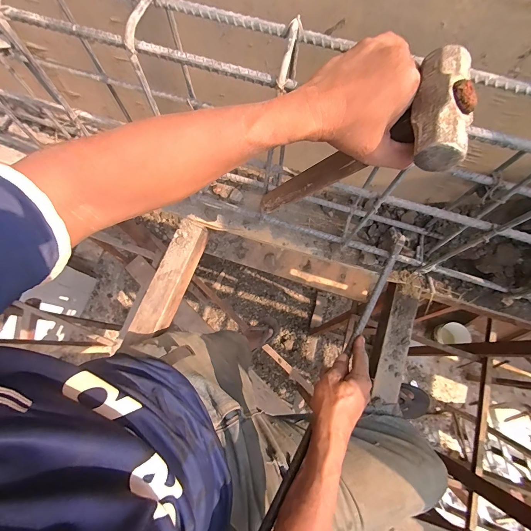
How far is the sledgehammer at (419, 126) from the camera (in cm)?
36.9
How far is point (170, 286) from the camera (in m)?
0.63
